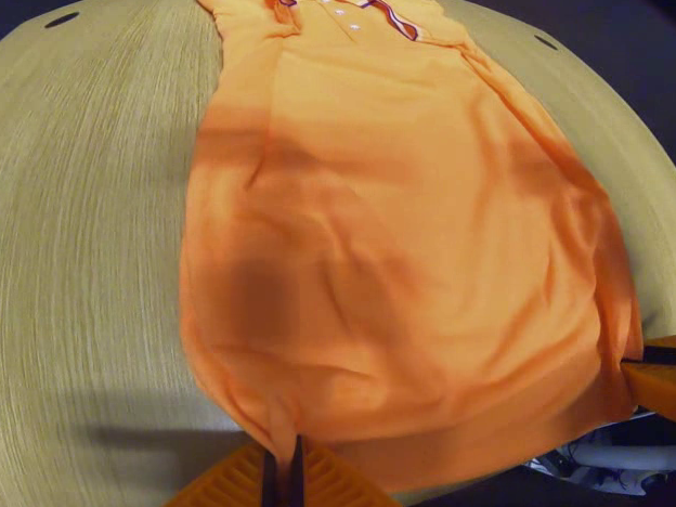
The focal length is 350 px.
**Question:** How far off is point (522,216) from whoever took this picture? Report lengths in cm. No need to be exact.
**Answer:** Close to 20 cm.

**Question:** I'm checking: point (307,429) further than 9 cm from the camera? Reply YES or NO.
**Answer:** YES.

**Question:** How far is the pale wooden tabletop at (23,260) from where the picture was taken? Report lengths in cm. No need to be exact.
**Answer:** Depth: 13 cm.

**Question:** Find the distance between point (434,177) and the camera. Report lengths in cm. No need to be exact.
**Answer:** It's roughly 19 cm from the lens.

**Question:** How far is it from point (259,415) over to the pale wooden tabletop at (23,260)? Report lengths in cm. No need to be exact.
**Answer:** approx 16 cm

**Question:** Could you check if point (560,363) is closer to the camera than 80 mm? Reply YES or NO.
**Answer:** NO.

